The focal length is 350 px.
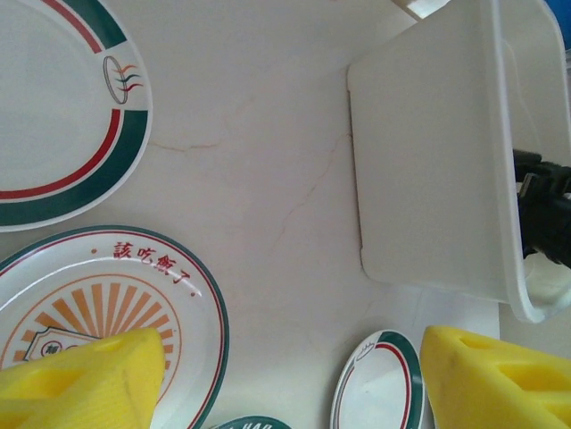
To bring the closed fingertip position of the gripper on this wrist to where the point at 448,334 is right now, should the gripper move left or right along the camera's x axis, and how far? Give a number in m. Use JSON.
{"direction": "right", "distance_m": 0.037}

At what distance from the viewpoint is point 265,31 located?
359mm

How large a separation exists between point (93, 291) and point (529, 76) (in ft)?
1.781

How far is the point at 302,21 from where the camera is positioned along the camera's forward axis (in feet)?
1.294

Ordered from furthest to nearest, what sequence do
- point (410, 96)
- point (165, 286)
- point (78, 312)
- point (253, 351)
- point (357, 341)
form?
point (357, 341) > point (410, 96) > point (253, 351) > point (165, 286) > point (78, 312)

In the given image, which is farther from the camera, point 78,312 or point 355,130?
point 355,130

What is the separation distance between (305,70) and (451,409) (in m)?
0.375

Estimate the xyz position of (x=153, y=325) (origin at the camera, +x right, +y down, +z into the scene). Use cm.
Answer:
(-10.0, 8.4, 26.3)

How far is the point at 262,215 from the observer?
342 mm

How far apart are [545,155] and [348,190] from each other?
0.843ft

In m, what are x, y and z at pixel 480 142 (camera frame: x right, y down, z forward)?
(0.169, -0.062, 0.302)

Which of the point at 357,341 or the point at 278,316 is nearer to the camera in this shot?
the point at 278,316

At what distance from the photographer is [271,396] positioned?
13.08 inches

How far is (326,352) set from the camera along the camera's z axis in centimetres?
38.2

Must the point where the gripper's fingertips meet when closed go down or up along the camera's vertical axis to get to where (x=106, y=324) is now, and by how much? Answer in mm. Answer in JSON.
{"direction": "down", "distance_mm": 42}

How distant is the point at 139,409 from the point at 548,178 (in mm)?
399

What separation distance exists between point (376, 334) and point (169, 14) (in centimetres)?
39.0

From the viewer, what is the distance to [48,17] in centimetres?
23.3

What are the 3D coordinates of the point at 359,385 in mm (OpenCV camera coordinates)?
(87, 201, 409)

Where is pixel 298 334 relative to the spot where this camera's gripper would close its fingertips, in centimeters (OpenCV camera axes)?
(1.1, 8.9, 26.5)

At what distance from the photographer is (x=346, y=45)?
17.43 inches

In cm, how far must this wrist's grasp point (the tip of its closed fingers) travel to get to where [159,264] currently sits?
19.8

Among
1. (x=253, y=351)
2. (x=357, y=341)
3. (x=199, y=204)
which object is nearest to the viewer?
(x=199, y=204)

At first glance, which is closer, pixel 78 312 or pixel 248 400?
pixel 78 312

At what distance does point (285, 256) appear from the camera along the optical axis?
356mm

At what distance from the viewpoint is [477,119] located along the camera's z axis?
303 mm

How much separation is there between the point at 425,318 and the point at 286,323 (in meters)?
0.265
